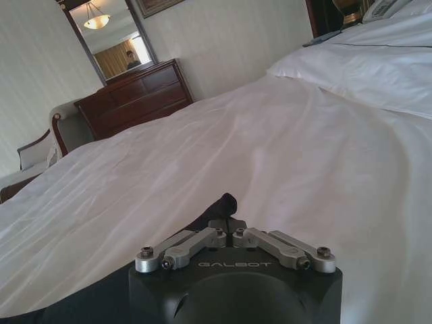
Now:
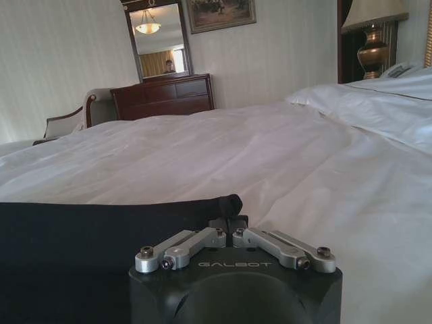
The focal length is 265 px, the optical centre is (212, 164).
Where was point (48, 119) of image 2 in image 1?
[18, 150]
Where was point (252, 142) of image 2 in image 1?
[255, 168]
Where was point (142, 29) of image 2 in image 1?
[91, 25]
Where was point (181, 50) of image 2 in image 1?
[140, 36]
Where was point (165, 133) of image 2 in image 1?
[139, 162]
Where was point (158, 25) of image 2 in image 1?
[107, 17]
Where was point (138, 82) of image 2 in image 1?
[101, 85]
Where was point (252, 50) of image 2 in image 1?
[214, 21]
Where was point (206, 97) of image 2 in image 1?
[179, 85]
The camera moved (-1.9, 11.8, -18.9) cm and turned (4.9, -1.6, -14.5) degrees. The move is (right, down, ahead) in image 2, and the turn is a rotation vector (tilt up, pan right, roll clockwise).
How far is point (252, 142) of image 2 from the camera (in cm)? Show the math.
Match in image 1: (255, 168)
Lens distortion: small
Without the rotation = (255, 168) rotated by (-4.9, 1.6, 14.5) degrees = (258, 202)
Disparity in y = 202 − 142 = 60 px
Pixels from centre = 202 − 164 = 38 px
Depth = (focal length × move down − pixels from centre × move ahead) ÷ disparity = (265 × 11.8 − 38 × (-18.9)) ÷ 60 = (3127 − (-718.2)) ÷ 60 = 3845.2 ÷ 60 = 64.1 cm
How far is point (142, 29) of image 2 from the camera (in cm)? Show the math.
Match in image 1: (91, 25)
Lens distortion: small
Without the rotation = (91, 25) rotated by (-4.9, 1.6, 14.5) degrees = (138, 31)
Disparity in x = 138 − 142 = -4 px, too small to triangulate
Depth by eye ≈ 324.9 cm
